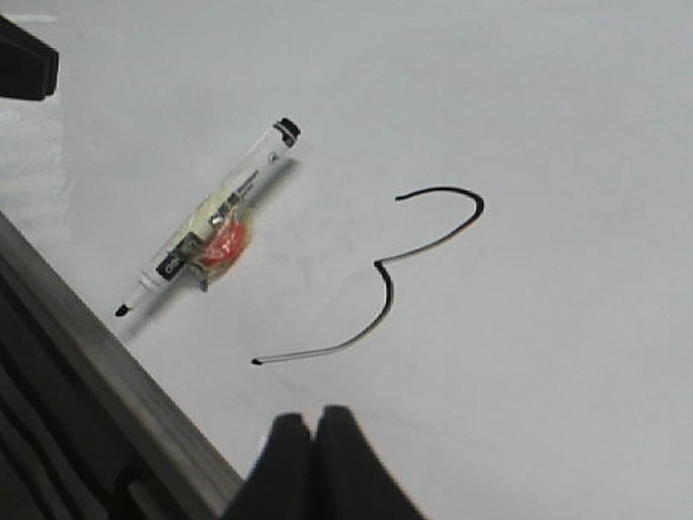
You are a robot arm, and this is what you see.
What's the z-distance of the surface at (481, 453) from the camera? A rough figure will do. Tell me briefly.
Roughly 28 centimeters.
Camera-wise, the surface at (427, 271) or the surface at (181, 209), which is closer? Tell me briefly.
Pretty sure it's the surface at (427, 271).
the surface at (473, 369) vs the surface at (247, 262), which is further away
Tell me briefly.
The surface at (247, 262) lies farther out.
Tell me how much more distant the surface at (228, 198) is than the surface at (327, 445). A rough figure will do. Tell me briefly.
Roughly 29 centimeters farther from the camera.
